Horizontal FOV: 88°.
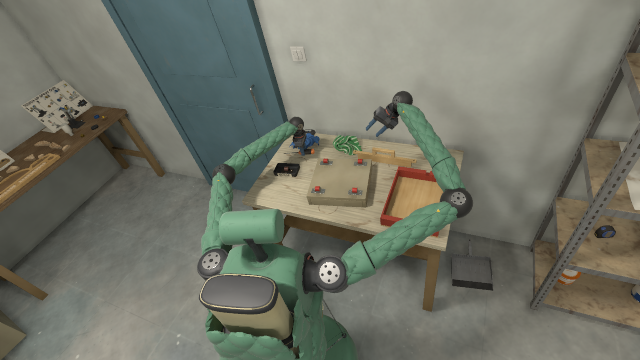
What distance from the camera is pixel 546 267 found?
2043 mm

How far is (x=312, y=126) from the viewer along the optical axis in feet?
7.39

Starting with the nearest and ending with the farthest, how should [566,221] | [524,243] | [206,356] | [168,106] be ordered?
[566,221] → [206,356] → [524,243] → [168,106]

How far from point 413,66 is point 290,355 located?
141.1 centimetres

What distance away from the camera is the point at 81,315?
2.49 m

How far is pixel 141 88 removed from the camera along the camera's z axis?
8.839 ft

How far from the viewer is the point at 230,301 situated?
1.00 m

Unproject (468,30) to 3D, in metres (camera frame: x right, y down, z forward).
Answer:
(0.655, -0.659, 1.467)

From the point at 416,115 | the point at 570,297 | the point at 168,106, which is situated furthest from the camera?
the point at 168,106

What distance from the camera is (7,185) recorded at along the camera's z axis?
2.42m

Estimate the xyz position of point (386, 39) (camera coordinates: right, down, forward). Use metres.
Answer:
(0.327, -0.691, 1.636)

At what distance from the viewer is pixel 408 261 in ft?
7.67

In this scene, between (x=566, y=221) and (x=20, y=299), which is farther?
(x=20, y=299)

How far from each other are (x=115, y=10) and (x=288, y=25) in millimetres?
1214

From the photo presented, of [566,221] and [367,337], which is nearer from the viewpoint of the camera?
[566,221]

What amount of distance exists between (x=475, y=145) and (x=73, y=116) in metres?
3.34

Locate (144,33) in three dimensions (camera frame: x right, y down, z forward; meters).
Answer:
(-1.142, -0.953, 2.163)

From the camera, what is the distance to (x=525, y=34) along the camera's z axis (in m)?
1.39

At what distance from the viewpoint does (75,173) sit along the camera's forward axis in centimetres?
331.5

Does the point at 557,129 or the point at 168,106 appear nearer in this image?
the point at 557,129

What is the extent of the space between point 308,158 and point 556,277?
148.7 cm

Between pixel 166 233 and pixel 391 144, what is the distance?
6.921 feet

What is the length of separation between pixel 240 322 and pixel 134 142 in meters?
2.75
